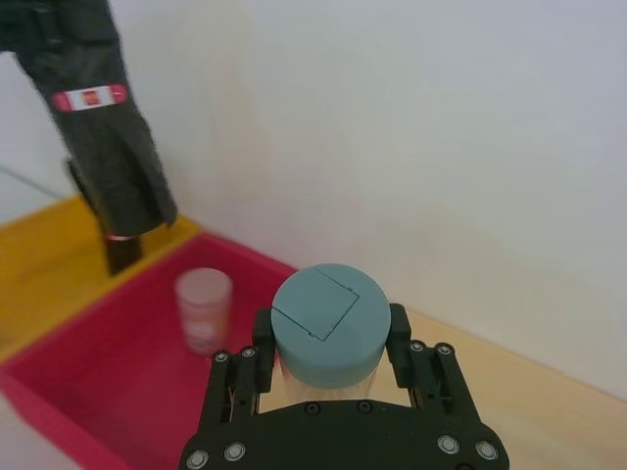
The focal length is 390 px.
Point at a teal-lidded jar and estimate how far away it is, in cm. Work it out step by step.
Position in the image: (331, 318)
Endpoints: (274, 335), (389, 329)
Apparent size = sqrt((389 - 274)^2 + (335 - 329)^2) = 115 px
Real size: about 4.7 cm
Depth = focal length * real size / apparent size = 390 * 4.7 / 115 = 15.9 cm
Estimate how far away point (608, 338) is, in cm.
30.8
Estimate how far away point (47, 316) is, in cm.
41.4
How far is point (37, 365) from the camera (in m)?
0.309
